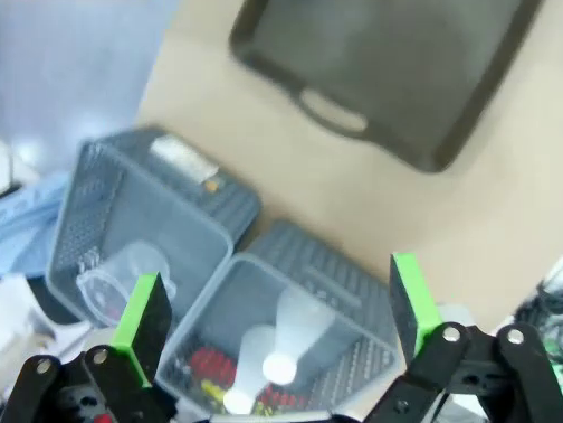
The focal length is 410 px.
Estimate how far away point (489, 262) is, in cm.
43.8
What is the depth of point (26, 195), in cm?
149.5
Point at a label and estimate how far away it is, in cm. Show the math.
Position in the image: (168, 148)
Endpoints: (156, 139), (211, 177)
Span in the image = sqrt((211 - 156)^2 + (177 - 139)^2) = 67 px
Real span: about 9.0 cm
Distance from the camera = focal length * real span / span in the image = 410 * 9.0 / 67 = 55.1 cm
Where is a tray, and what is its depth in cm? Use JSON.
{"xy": [394, 53], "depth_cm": 41.4}
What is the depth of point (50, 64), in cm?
181.6
